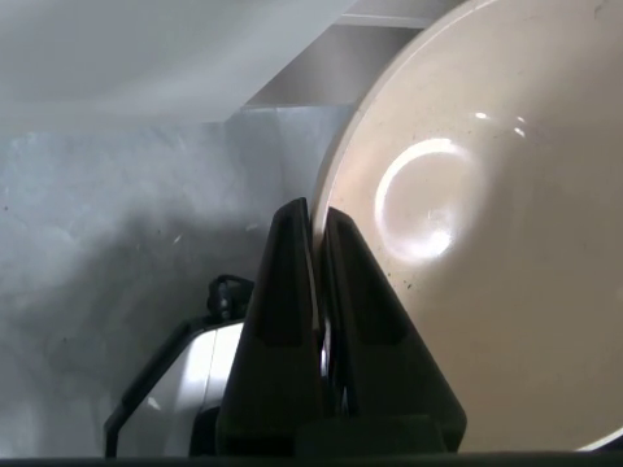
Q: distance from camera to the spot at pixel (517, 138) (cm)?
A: 18.0 cm
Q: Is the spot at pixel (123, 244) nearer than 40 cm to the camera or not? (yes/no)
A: no
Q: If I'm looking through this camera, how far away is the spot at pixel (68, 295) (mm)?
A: 640 mm
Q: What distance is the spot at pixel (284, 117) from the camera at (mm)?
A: 771 mm
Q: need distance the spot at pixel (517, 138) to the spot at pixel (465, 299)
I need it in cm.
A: 7.1 cm
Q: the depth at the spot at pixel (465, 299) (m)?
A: 0.188 m
